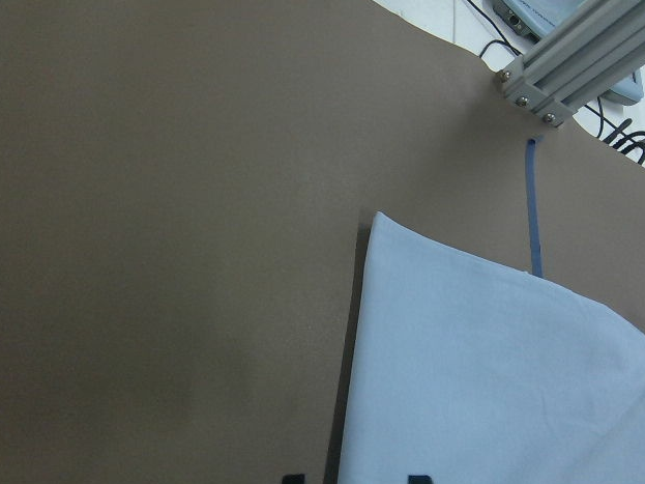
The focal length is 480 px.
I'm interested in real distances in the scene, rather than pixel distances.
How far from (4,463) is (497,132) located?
377 mm

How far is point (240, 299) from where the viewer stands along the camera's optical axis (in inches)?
9.26

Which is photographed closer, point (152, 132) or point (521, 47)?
point (152, 132)

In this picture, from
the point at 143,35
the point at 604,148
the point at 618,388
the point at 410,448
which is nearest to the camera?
the point at 410,448

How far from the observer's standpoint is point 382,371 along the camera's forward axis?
256mm

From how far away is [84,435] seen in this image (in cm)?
18.4

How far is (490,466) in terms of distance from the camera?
26.5cm

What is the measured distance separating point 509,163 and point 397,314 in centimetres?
18.5

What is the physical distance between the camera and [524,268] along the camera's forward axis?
344 mm

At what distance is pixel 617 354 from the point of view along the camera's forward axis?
352 mm

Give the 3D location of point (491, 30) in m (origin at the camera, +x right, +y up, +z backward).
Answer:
(0.235, 0.294, -0.669)

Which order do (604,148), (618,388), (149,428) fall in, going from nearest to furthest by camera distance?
(149,428)
(618,388)
(604,148)

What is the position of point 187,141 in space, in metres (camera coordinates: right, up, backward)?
(-0.071, 0.053, -0.255)

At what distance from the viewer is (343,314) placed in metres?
0.259

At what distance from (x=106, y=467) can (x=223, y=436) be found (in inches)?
1.83

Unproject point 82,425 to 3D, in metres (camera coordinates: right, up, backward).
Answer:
(-0.093, -0.071, -0.185)

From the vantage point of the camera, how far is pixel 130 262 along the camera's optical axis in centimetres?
21.7

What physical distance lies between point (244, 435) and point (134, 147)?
14.7 cm

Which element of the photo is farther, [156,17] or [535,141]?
[535,141]

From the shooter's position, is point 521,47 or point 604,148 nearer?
point 604,148

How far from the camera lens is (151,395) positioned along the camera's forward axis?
201 mm

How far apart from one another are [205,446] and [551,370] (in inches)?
9.03

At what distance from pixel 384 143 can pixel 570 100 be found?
7.56 inches
